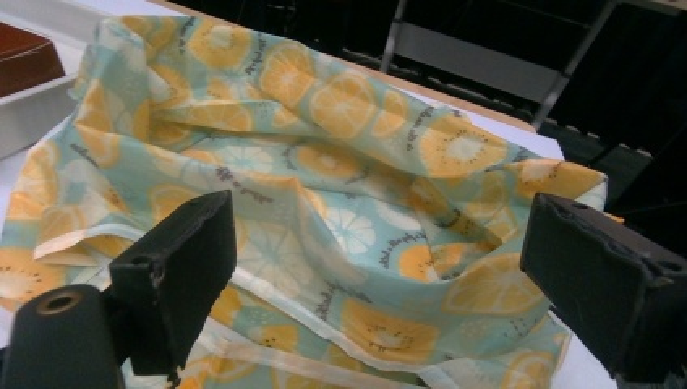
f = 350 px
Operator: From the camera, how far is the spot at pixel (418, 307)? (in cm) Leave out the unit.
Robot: 12.1
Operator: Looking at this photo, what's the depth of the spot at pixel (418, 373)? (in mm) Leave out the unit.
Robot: 150
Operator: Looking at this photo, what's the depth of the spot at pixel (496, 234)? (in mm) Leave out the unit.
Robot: 192
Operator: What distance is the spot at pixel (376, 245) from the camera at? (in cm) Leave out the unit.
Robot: 22.9
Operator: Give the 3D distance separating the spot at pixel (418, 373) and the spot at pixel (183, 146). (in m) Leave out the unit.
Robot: 0.213
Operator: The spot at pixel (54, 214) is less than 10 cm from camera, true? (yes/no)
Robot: No
